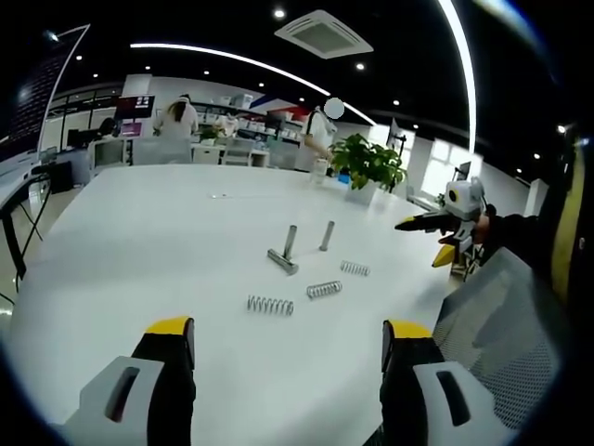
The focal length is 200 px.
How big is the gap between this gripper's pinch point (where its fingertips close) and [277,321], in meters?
0.094

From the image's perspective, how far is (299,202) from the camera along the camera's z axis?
2.187 feet

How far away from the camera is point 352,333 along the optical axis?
0.660 feet

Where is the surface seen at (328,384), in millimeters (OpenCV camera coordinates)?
(32, 139, 137)

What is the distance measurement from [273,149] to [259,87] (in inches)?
144.35

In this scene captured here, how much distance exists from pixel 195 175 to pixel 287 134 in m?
5.186

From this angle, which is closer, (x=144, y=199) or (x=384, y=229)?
(x=144, y=199)

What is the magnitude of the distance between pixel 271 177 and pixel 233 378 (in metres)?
0.942

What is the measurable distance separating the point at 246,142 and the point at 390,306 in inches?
120.48

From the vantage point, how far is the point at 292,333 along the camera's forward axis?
0.188 m

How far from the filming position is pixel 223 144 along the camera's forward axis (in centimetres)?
296.4

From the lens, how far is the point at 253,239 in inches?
14.07

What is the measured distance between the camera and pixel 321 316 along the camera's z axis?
220 millimetres

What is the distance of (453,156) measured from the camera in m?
3.556

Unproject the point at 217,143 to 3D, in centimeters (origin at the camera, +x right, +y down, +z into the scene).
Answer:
(-131.3, -153.0, 301.6)

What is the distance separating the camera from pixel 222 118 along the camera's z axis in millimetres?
3548

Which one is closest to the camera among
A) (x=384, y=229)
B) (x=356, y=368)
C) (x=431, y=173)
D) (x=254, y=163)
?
(x=356, y=368)

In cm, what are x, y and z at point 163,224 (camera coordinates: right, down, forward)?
(-24.8, -1.3, 32.0)

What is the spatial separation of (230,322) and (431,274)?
445 mm

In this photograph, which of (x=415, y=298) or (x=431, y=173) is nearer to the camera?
(x=415, y=298)

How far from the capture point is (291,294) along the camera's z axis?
0.247 m

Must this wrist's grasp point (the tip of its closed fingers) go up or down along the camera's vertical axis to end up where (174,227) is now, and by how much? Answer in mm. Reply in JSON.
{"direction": "up", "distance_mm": 66}

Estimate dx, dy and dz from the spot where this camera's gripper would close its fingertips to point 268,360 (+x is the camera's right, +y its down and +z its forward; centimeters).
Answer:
(-2.6, 6.0, 3.6)

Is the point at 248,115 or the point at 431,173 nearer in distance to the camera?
the point at 431,173

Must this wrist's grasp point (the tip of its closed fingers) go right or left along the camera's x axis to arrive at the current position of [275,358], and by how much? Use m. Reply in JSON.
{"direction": "left", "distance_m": 0.020}

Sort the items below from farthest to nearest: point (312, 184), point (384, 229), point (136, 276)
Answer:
point (312, 184)
point (384, 229)
point (136, 276)

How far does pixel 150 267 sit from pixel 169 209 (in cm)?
21.7
